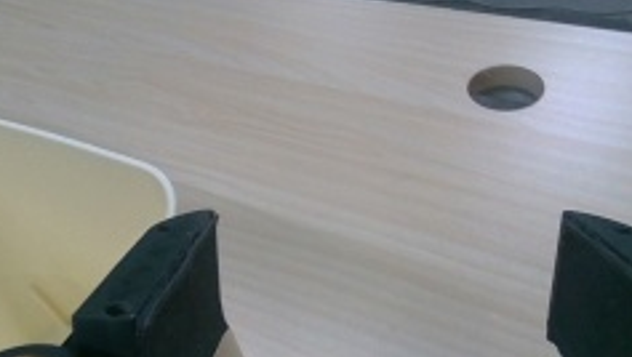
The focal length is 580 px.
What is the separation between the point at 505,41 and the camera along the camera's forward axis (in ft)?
1.393

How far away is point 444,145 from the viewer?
14.19 inches

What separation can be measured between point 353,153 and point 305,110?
0.059 m

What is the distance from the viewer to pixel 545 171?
330mm

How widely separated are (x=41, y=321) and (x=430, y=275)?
7.88 inches

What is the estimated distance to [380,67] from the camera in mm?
428

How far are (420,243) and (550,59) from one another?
18.3 centimetres

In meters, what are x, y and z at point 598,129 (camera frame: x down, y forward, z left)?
(-0.030, 0.347, -0.171)

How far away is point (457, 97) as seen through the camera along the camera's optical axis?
389 mm

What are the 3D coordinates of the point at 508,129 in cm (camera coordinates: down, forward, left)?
(-3.1, 36.1, -12.0)

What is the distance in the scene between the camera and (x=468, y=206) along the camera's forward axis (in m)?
0.322

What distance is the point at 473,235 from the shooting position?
30.8cm

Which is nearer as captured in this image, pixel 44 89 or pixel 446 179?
pixel 446 179

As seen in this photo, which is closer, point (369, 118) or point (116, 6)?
point (369, 118)

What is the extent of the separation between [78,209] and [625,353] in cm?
18.1

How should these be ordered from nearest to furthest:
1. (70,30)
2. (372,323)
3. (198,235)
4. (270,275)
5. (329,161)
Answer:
(198,235) → (372,323) → (270,275) → (329,161) → (70,30)

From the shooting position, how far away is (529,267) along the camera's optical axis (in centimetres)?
28.8

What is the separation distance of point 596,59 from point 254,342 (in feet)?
0.967

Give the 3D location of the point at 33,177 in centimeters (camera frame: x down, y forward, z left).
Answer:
(0.0, 20.6, 9.9)

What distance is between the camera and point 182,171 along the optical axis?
384mm

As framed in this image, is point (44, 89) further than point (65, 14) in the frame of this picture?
No

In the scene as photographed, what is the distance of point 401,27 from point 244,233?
8.75 inches

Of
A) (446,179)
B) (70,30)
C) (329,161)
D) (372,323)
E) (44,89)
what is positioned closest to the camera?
(372,323)
